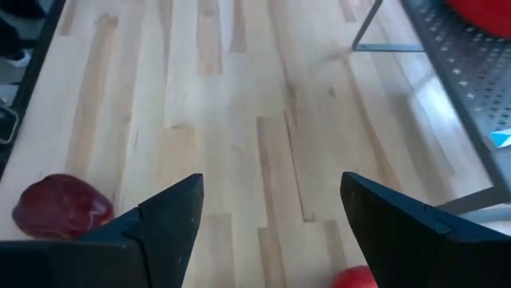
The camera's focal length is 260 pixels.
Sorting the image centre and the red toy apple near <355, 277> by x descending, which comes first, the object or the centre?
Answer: the object
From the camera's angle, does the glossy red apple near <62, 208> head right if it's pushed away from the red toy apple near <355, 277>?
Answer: no
